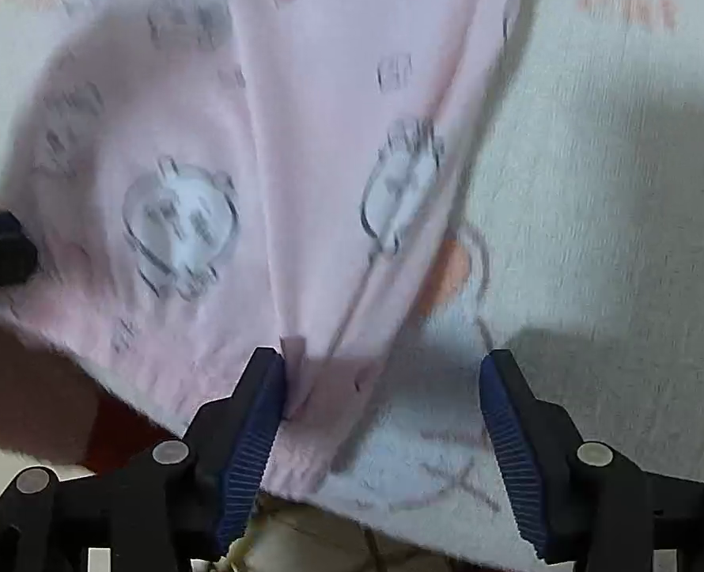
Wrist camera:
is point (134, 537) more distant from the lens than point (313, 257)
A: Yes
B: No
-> B
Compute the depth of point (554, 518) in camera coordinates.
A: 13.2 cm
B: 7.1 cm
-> B
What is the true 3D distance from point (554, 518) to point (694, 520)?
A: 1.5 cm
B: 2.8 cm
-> B
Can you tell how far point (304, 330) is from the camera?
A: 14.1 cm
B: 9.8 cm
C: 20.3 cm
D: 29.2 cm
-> A
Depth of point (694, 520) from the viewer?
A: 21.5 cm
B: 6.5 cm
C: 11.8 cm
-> B
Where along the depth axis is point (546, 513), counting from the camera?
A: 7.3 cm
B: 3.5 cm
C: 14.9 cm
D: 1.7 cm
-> A
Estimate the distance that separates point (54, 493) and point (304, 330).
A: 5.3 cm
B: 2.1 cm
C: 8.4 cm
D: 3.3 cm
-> C
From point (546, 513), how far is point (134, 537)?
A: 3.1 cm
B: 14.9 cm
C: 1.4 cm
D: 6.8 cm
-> D
